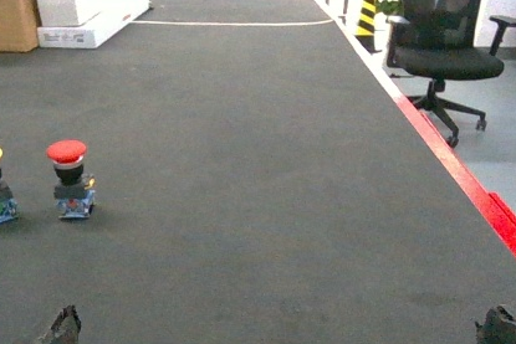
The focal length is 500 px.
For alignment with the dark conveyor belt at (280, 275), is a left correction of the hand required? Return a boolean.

false

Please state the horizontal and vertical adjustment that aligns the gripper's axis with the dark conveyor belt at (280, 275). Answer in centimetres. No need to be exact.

To center the dark conveyor belt at (280, 275) on the tool axis, the gripper moves 3cm right and 21cm down.

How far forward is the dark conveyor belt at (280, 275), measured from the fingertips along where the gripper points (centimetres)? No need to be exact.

Along where the gripper points, the separation between its tips and the dark conveyor belt at (280, 275) is 29cm.

